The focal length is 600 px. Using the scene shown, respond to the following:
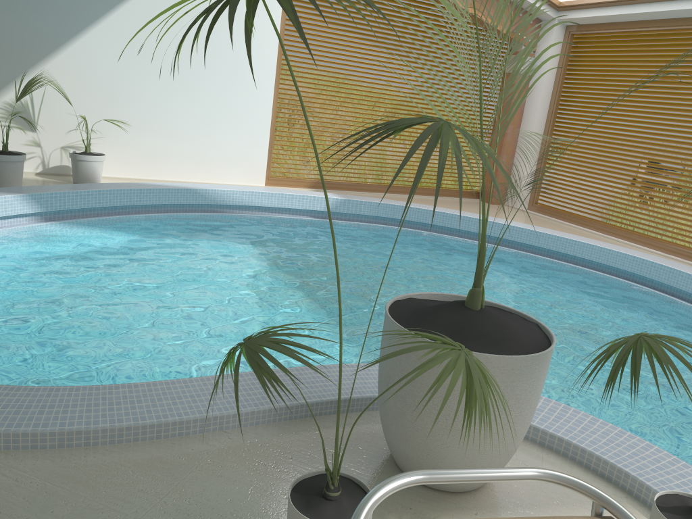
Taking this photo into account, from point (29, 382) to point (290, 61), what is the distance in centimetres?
691

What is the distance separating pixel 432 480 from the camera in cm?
117

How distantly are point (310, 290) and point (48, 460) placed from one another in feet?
10.7

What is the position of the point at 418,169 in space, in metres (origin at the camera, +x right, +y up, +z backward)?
(0.14, 0.17, -1.16)

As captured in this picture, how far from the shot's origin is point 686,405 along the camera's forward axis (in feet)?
13.2

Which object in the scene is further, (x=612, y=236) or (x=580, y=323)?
(x=612, y=236)

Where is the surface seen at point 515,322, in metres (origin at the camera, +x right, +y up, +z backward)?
(0.66, -0.24, -2.34)

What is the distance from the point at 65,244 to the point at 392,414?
4.52m

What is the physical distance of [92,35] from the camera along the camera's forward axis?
7.39 meters

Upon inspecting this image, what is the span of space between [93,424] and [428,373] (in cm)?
130

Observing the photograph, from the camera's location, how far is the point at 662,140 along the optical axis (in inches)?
328

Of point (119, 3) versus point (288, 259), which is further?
point (119, 3)

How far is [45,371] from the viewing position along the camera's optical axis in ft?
11.0

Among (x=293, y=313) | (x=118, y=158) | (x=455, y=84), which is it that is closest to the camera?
(x=455, y=84)

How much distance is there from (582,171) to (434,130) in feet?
30.2

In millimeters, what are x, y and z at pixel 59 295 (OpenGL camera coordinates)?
(-2125, -268, -4440)

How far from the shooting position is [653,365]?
1739 mm

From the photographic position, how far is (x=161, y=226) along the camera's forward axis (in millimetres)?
6858

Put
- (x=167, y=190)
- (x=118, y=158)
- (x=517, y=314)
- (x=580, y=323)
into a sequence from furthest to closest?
1. (x=118, y=158)
2. (x=167, y=190)
3. (x=580, y=323)
4. (x=517, y=314)

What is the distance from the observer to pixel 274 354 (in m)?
3.95

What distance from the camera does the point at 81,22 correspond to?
730 centimetres

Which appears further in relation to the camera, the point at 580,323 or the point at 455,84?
the point at 580,323

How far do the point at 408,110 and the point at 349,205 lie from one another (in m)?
2.57
